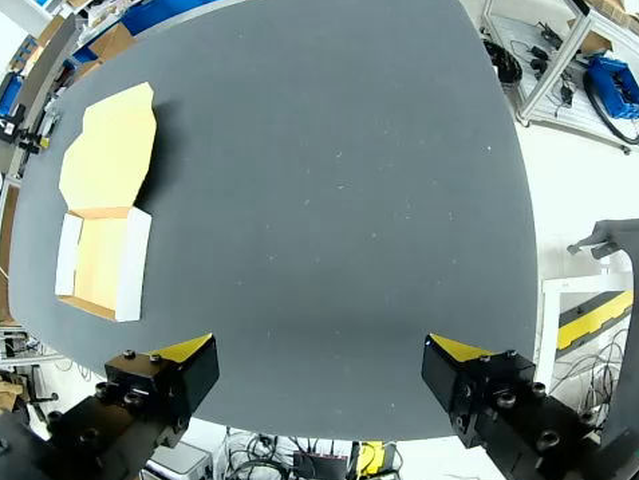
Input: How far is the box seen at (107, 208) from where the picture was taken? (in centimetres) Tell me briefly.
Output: Around 31.3 centimetres.
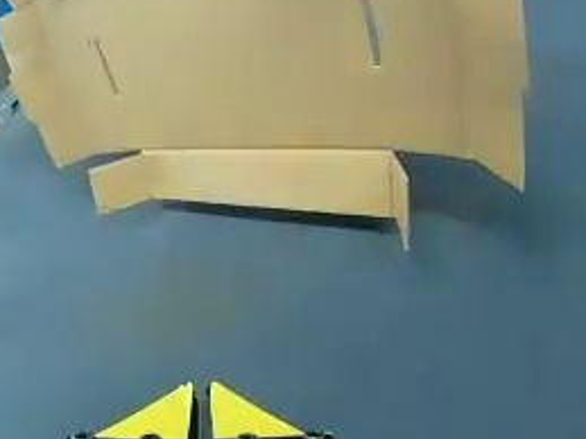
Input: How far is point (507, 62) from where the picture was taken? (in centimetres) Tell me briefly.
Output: Around 17.4 centimetres.
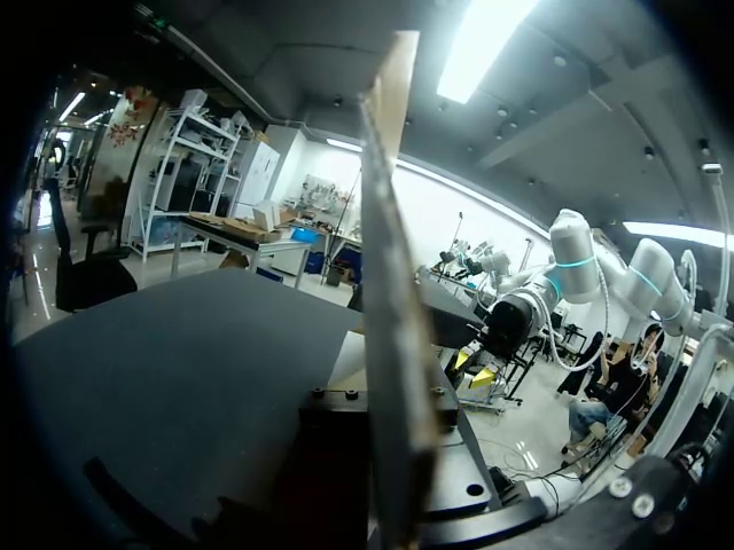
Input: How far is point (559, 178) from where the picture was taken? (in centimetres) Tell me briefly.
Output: Around 321.1 centimetres.
